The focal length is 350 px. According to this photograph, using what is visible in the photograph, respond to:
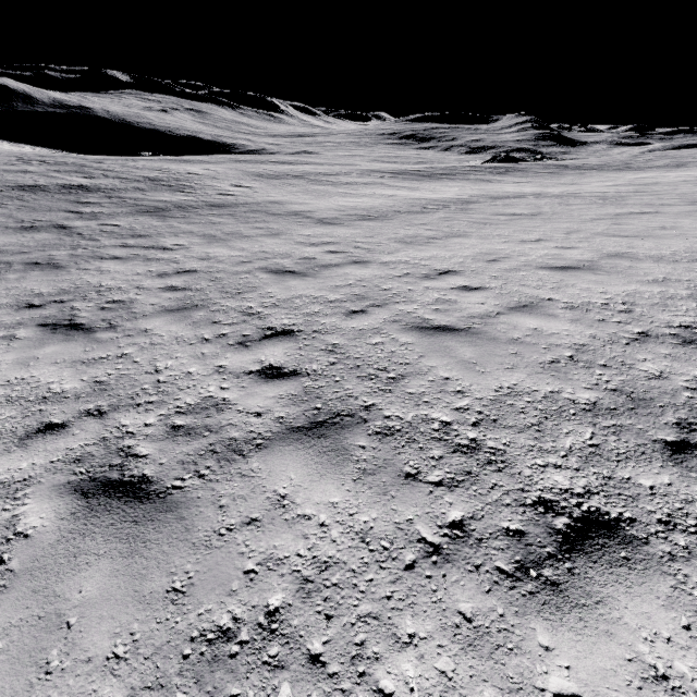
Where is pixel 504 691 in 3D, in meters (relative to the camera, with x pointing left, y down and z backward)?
(-0.77, 1.68, -1.71)

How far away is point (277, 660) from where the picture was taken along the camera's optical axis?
1.86 meters

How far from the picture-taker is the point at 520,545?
2320mm

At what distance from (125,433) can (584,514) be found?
399 cm

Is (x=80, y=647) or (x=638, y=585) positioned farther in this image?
(x=638, y=585)

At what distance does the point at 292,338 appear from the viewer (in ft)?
16.6

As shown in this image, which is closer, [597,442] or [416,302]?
[597,442]

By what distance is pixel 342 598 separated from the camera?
2098 millimetres

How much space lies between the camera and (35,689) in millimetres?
1793

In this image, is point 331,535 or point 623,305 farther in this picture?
point 623,305

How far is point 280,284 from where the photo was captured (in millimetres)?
7219

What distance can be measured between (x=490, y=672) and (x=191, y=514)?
2123 mm

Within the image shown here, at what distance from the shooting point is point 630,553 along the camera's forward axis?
223cm

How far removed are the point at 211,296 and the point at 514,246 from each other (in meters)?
7.57

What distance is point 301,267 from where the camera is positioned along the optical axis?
818 centimetres

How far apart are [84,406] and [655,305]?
7946 millimetres

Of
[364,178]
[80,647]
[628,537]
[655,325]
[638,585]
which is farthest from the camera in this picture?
[364,178]

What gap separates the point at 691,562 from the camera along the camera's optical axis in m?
2.16

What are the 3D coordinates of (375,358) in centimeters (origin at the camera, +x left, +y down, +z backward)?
(-34, 13, -445)

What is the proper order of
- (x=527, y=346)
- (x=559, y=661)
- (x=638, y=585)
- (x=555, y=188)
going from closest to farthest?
(x=559, y=661), (x=638, y=585), (x=527, y=346), (x=555, y=188)

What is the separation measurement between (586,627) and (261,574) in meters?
1.89

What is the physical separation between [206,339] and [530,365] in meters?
4.41

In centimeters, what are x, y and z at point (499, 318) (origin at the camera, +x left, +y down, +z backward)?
(-229, -45, -529)
